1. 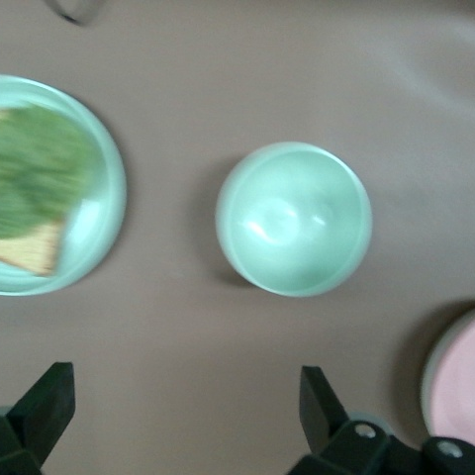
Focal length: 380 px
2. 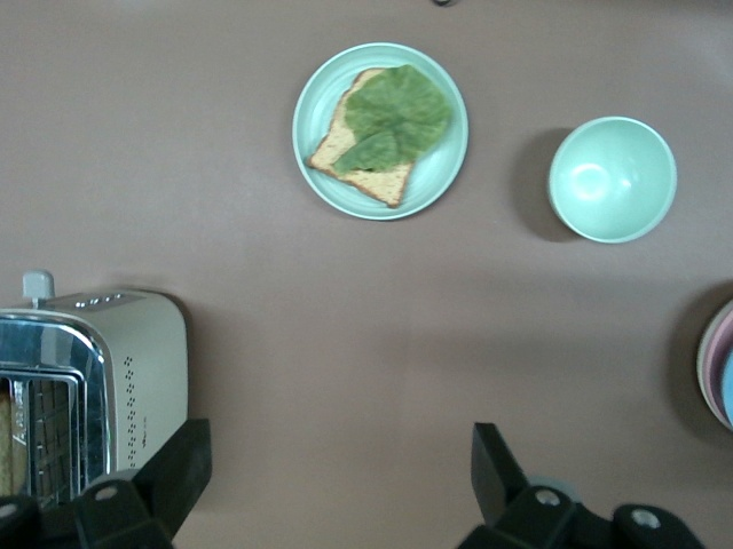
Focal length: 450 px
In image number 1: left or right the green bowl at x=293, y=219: right
